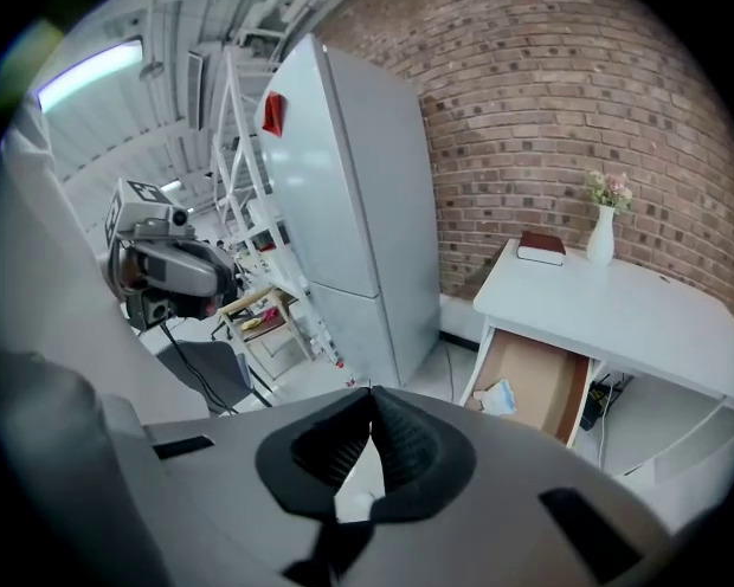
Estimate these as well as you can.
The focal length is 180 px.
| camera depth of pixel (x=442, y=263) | 1.134 metres |
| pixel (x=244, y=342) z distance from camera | 1.120 metres |
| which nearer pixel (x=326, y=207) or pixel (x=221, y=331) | pixel (x=326, y=207) |
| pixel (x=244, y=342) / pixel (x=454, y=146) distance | 1.775 metres |
